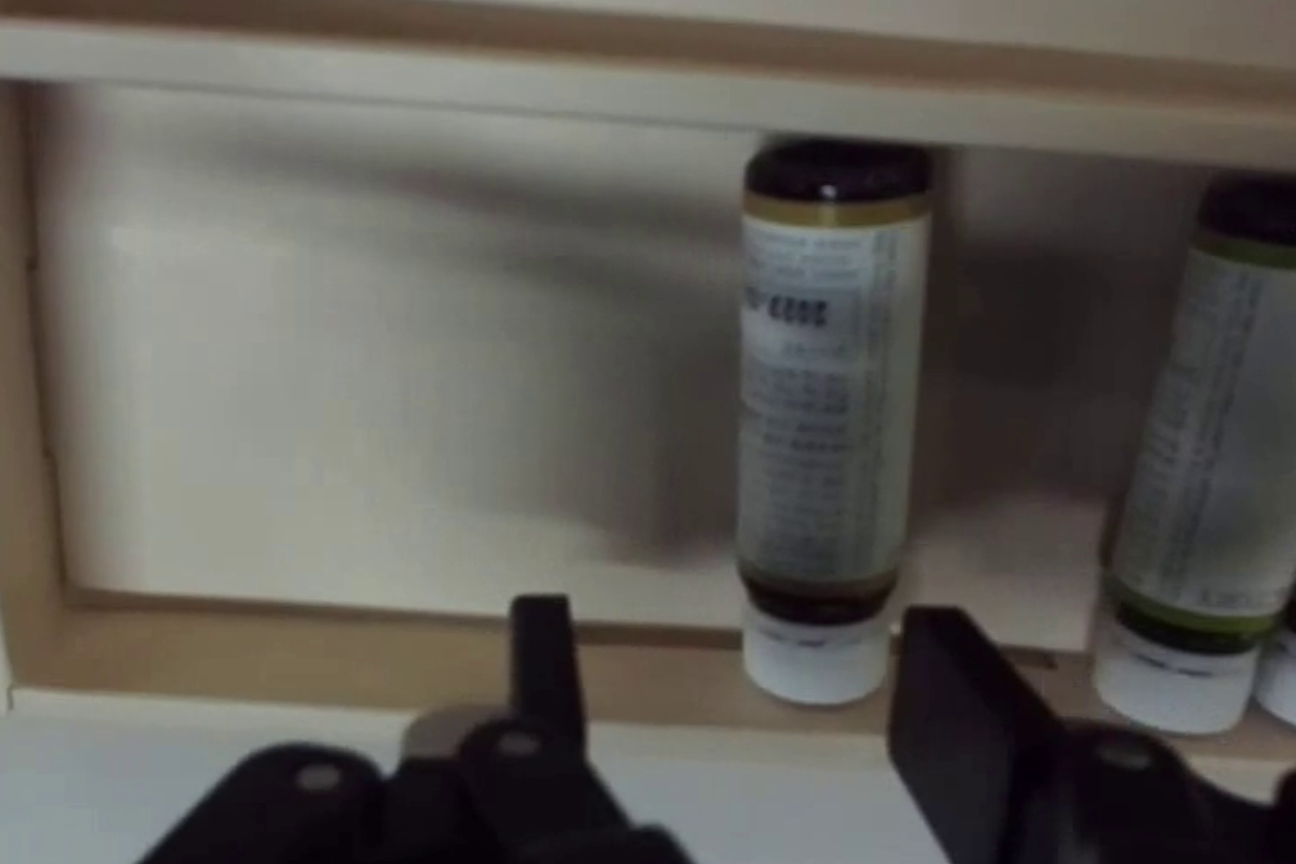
From the look of it, the lone bottle seen at [837, 387] is 17.5 cm from the camera.
To fit around the lone bottle seen at [837, 387], the fingers should spread 2.4 cm.
The object referred to as the lone bottle seen at [837, 387] is roughly 8.1 cm long.
The vector from the lone bottle seen at [837, 387] to the divider seen at [605, 83] has a length of 5.0 cm.
Relative to the camera, the divider seen at [605, 83] sits at a depth of 15.9 cm.
